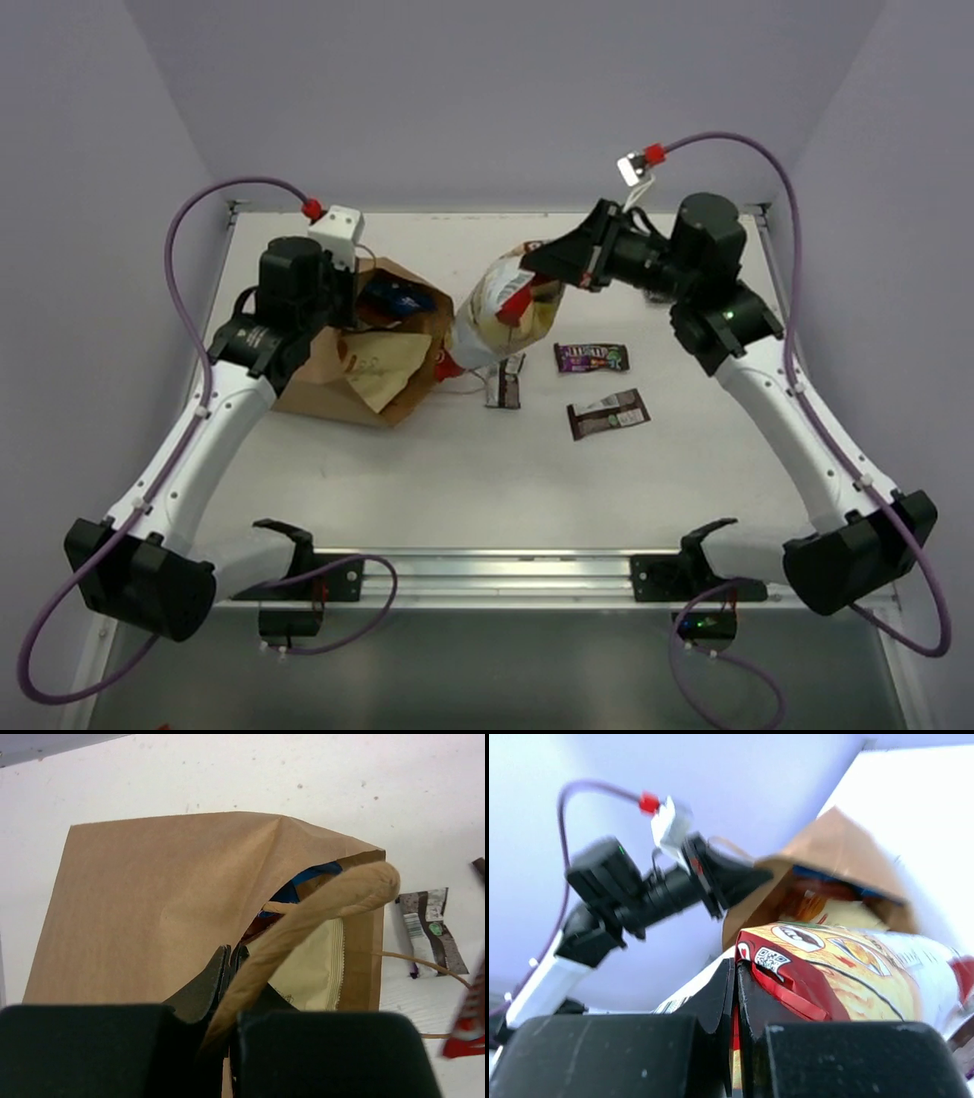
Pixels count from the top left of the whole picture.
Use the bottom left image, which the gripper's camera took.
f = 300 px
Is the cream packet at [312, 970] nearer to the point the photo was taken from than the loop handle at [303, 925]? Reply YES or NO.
NO.

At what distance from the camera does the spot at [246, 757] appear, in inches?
17

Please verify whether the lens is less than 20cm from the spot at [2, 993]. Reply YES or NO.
NO.

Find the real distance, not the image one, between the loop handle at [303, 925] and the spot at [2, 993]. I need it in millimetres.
483

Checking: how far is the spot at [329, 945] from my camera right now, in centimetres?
30

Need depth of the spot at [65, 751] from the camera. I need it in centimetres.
47

